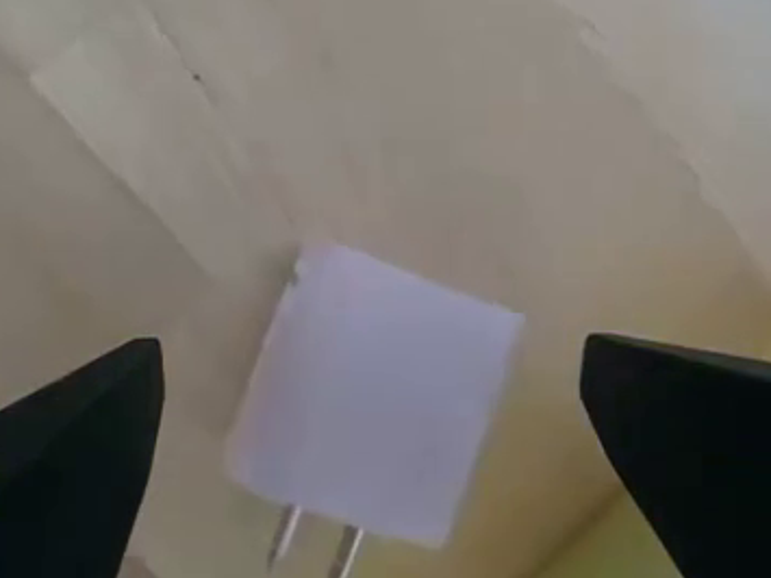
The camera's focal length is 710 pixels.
Operator: Is 20 millimeters more than the distance from the fingertips to the plug?
A) No
B) Yes
Robot: A
